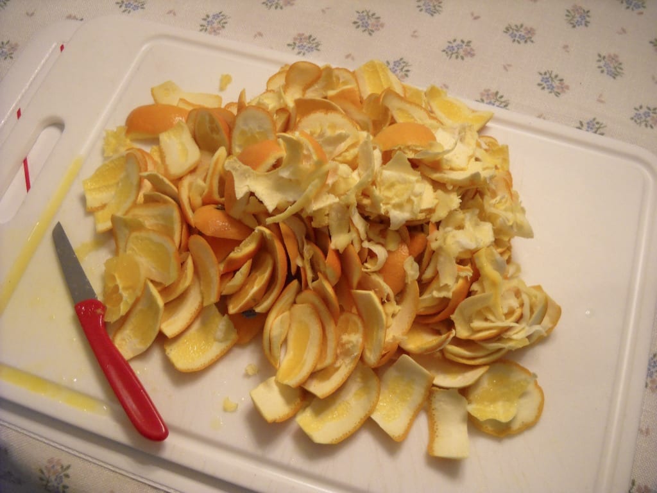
In this image, the depth of the pile of orange peel at (326,251) is roughly 61.2 centimeters.
Width-wise, the pile of orange peel at (326,251) comes in at 37.0 centimeters.
The stainless steel knife blade at (72,268) has a width of 1.5 centimeters.
Looking through the camera, the stainless steel knife blade at (72,268) is about 64.4 centimeters away.
The length of the paring knife at (106,346) is about 18.1 centimeters.
From where the picture was taken, the paring knife at (106,346) is about 60.4 centimeters away.
